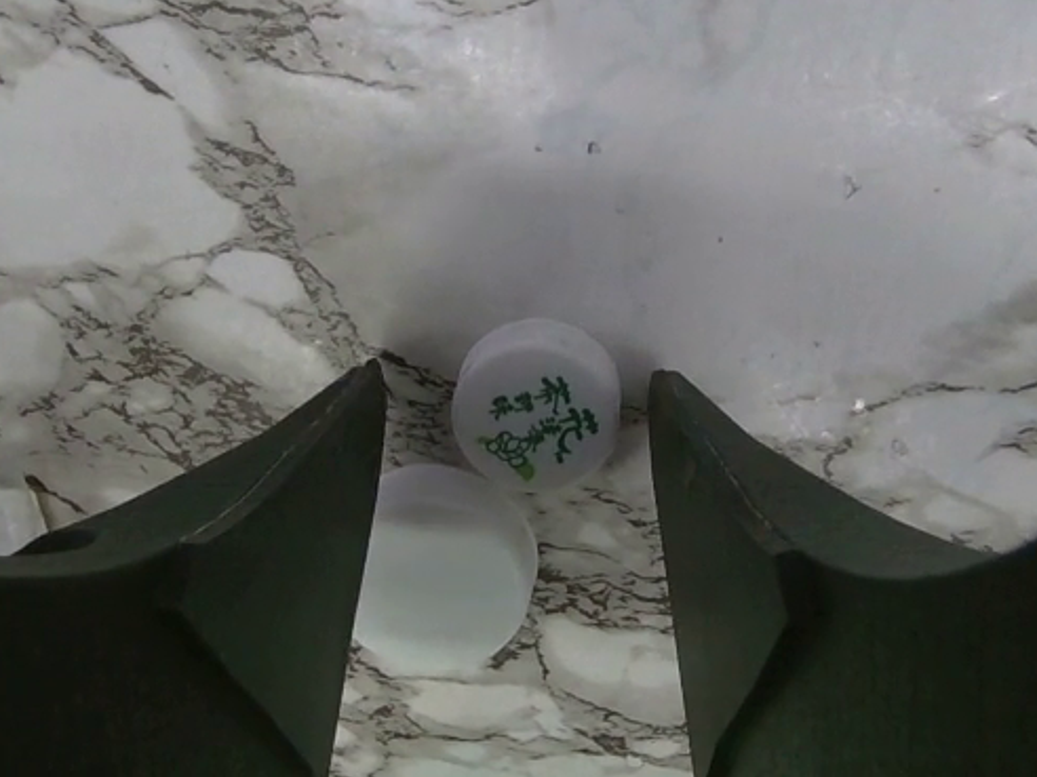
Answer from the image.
Prompt: If this photo were printed on thin paper and viewed from the printed side, on which side would the marble be: right or left?
(1) right (2) left
Response: (1) right

Prompt: Viewed in portrait after an anticlockwise quarter-turn, does the marble lie toward the bottom or top?
(1) top (2) bottom
Response: (1) top

